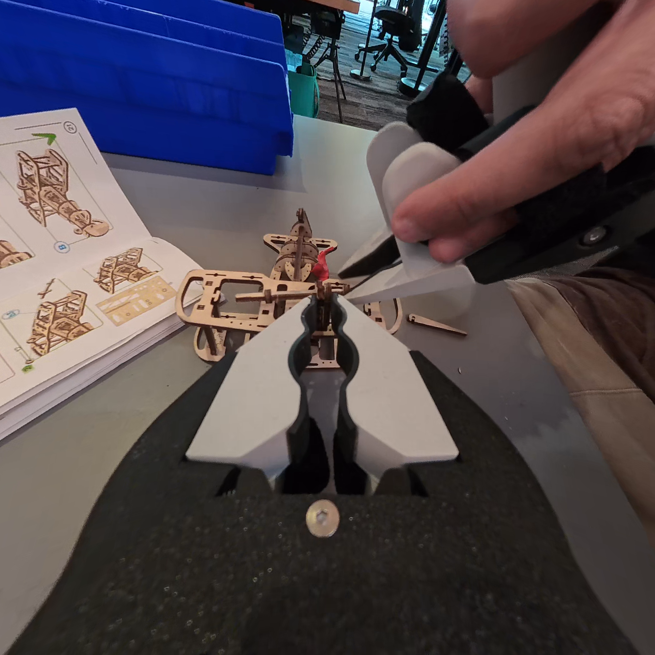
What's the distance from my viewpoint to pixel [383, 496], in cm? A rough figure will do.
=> About 5 cm from the camera.
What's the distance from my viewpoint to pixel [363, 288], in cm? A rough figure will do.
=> About 15 cm from the camera.
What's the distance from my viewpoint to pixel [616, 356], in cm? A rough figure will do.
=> About 27 cm from the camera.
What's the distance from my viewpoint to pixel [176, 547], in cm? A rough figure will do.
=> About 5 cm from the camera.
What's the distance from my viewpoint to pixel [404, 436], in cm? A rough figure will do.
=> About 7 cm from the camera.
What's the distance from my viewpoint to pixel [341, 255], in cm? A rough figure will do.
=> About 27 cm from the camera.
